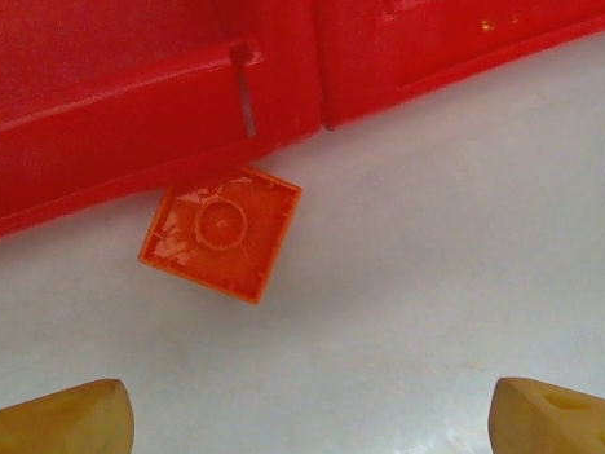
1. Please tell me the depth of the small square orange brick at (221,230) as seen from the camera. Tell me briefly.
12.9 centimeters from the camera.
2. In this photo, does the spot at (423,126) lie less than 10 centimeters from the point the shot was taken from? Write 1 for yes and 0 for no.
0
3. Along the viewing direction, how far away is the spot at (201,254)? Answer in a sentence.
Its depth is about 12.8 centimeters.
